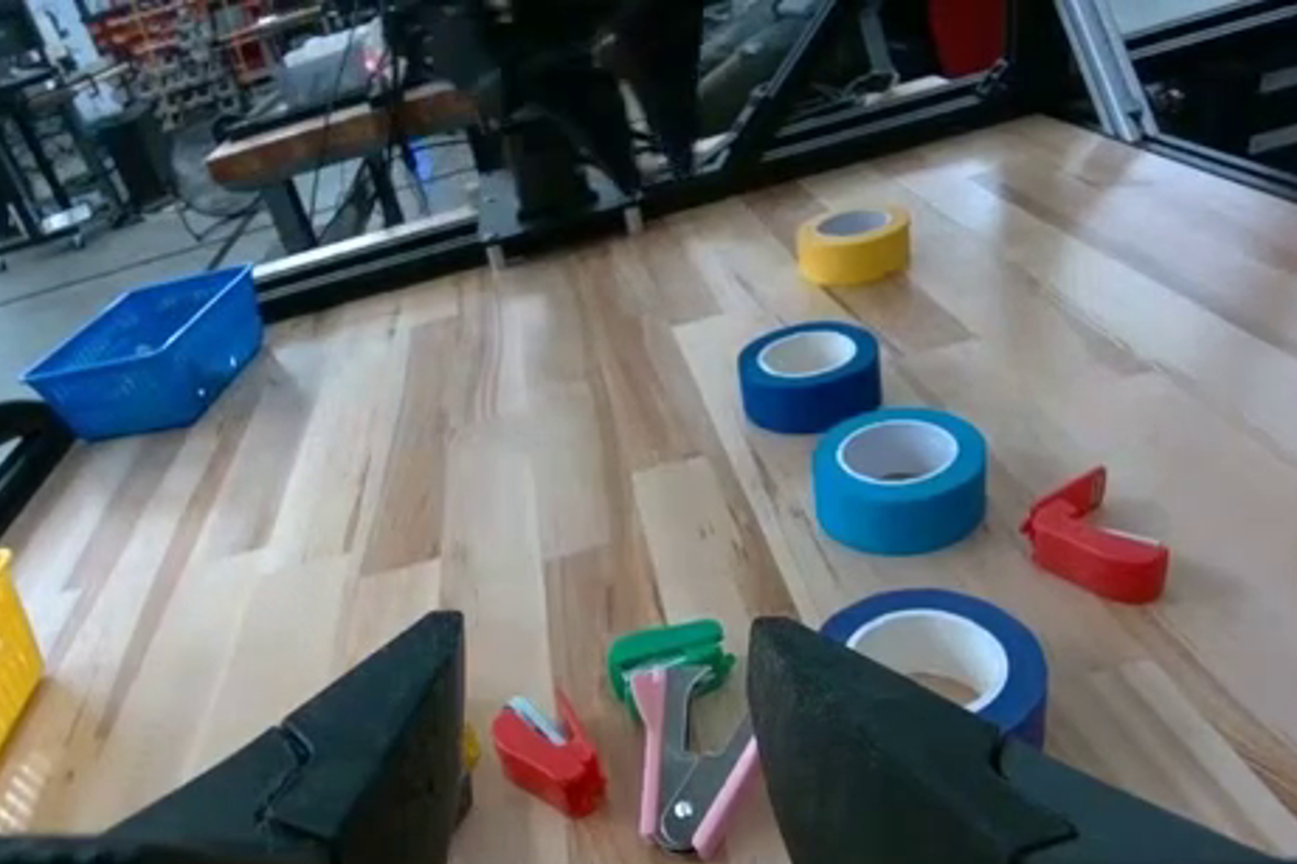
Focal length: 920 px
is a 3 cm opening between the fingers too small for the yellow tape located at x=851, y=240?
Yep.

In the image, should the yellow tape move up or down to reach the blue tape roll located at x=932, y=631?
Down.

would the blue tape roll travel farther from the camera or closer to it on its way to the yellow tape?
Farther.

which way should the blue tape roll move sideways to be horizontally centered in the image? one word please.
Left.

